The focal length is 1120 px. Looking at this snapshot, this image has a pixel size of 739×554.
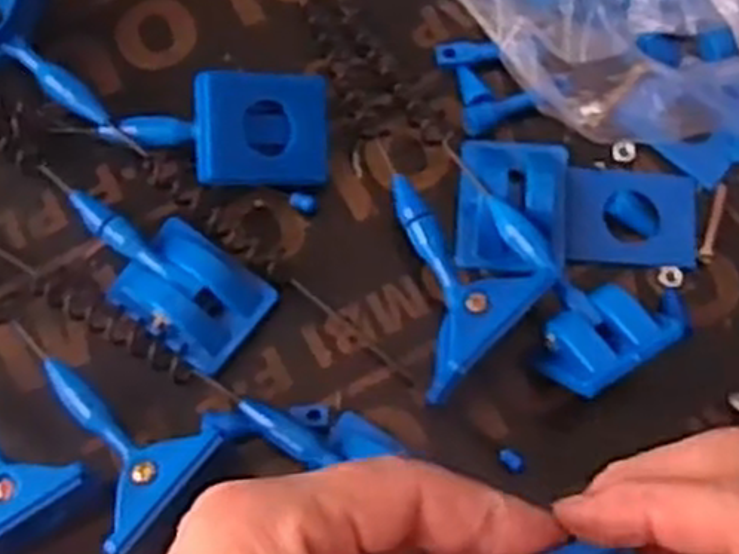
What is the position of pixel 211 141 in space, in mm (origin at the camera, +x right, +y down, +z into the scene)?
(-49, -42, 346)

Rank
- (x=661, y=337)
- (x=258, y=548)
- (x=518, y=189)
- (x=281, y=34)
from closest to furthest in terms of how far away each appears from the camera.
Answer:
(x=258, y=548) → (x=661, y=337) → (x=518, y=189) → (x=281, y=34)

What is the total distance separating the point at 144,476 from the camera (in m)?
0.311

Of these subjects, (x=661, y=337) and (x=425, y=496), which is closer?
(x=425, y=496)

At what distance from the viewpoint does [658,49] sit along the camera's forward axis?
1.225 feet

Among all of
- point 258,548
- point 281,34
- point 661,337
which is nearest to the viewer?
point 258,548

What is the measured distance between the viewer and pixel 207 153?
0.346 m

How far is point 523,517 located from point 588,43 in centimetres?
16.5

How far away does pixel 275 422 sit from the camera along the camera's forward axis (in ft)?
1.086

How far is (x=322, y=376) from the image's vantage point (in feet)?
1.144

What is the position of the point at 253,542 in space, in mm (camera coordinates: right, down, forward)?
(-25, 57, 241)

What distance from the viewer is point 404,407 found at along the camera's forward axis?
0.347 meters

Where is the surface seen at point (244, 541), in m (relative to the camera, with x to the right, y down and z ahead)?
(-0.027, 0.057, 0.241)

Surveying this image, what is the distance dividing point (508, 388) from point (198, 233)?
0.363ft

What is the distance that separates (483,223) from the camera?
0.353 meters

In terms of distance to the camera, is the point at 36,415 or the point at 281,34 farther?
the point at 281,34

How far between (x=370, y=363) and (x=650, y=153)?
0.381ft

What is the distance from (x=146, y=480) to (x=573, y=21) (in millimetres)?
196

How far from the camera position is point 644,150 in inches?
14.63

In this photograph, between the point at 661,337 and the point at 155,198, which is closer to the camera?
the point at 661,337

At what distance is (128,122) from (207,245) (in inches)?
1.91

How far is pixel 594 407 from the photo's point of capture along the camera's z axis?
0.357 metres

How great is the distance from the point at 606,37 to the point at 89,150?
0.173 m
